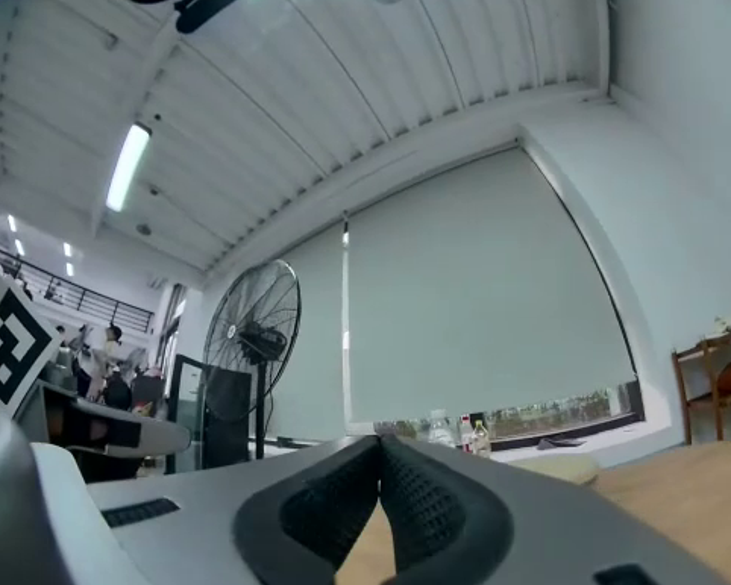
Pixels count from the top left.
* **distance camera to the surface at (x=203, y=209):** 2.69 m
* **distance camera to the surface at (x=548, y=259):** 1.27 m
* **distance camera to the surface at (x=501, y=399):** 1.12 m
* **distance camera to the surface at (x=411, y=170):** 2.18 m
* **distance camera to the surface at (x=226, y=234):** 3.13 m
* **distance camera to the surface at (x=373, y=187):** 2.36 m
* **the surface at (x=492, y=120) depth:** 1.70 m
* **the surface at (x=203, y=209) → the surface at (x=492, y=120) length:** 3.41 m
